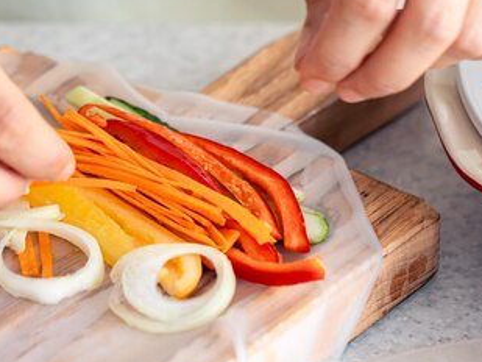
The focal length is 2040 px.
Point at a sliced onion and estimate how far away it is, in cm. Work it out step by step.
Pixel: (159, 305)
Endpoints: (111, 292), (236, 287)
Size in pixels = √((236 − 111)² + (292 − 287)²) = 125 px
Real size ≈ 4.2 cm
Depth = focal length × real size / size in pixels = 2040 × 4.2 / 125 = 68.5 cm
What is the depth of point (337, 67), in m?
0.661
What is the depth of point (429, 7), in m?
0.641
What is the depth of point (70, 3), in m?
0.946
